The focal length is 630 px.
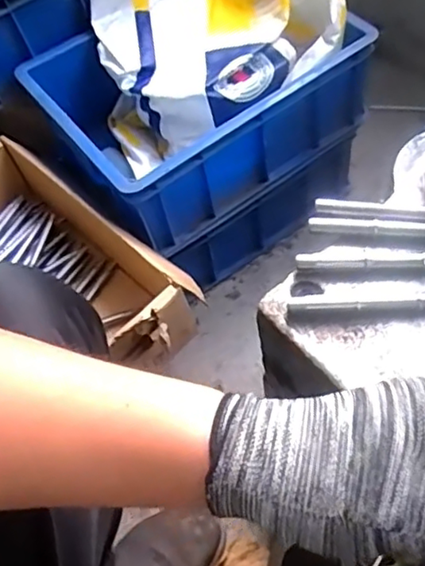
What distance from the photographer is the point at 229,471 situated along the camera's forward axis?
0.266m

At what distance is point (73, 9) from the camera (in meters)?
0.830

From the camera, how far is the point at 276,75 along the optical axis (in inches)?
32.05

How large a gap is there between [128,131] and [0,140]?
0.167 metres

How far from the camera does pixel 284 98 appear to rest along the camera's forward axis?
768mm

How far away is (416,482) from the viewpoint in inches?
9.72

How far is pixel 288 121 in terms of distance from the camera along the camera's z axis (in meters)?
0.809

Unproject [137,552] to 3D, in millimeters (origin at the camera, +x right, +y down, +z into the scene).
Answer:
(-84, 308, 723)

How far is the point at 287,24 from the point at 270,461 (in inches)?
28.14

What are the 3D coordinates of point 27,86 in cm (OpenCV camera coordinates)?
(-23.8, -25.5, 83.7)

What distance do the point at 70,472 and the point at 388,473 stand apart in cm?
14.8

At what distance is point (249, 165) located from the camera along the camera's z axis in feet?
2.693

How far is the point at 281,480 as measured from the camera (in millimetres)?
256

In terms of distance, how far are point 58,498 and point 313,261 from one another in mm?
222

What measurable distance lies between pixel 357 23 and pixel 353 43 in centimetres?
2.6

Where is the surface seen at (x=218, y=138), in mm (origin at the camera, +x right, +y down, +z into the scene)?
(8, -171, 746)

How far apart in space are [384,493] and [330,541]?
0.098ft

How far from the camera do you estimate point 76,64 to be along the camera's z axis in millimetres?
867
